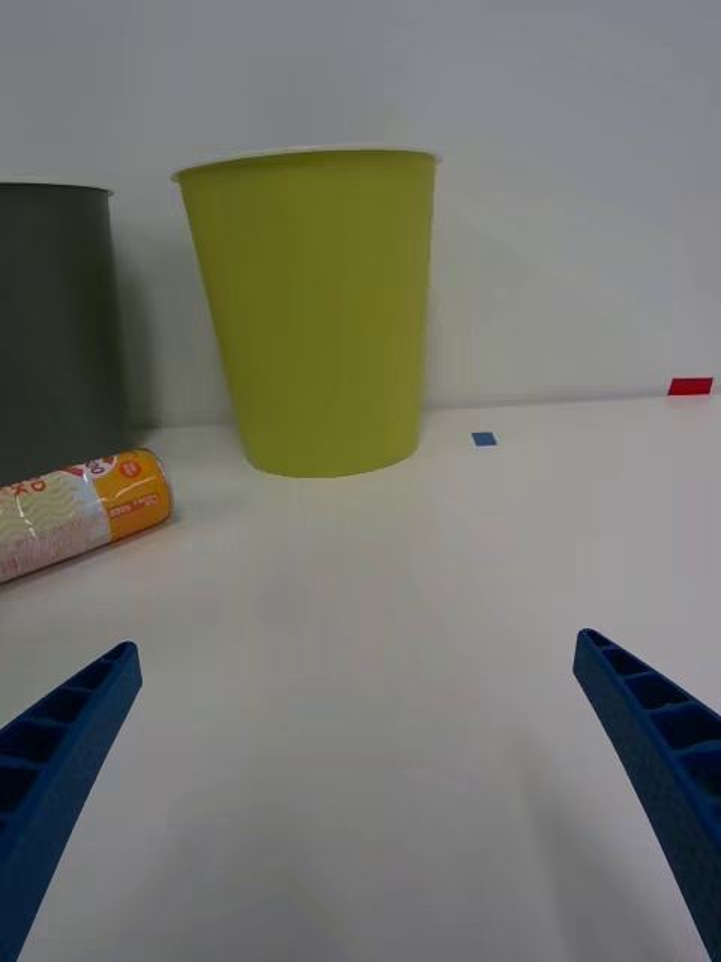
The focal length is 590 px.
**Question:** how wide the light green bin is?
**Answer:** about 17.1 centimeters

